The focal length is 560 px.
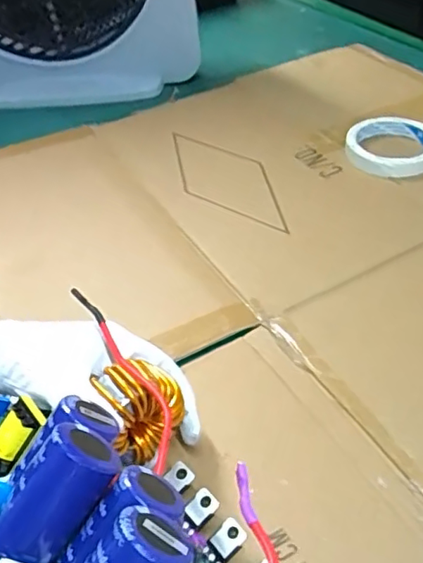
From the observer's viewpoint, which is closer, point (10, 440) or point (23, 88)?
point (10, 440)

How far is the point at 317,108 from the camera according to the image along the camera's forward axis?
2.235 ft

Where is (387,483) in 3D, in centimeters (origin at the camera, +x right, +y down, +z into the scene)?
(10.8, 12.4, 32.6)

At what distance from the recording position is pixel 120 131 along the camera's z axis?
2.287ft

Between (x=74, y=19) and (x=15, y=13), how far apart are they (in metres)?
0.078

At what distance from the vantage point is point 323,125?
2.121 ft

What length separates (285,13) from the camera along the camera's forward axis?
100.1 cm

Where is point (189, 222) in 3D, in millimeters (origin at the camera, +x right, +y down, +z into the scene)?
(-19, -53, 552)

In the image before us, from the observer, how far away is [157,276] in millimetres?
494

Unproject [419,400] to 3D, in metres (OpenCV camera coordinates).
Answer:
(0.142, 0.082, 0.367)

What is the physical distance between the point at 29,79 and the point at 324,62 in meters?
0.395

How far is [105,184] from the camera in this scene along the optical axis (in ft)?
2.033

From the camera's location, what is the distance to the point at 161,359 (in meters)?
0.347

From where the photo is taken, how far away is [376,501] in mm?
319

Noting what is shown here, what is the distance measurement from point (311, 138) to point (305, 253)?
7.53 inches

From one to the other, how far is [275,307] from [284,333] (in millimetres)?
28

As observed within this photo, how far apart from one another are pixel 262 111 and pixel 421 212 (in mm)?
253

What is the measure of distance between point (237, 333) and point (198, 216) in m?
0.168

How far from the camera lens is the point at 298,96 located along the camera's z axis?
711 millimetres
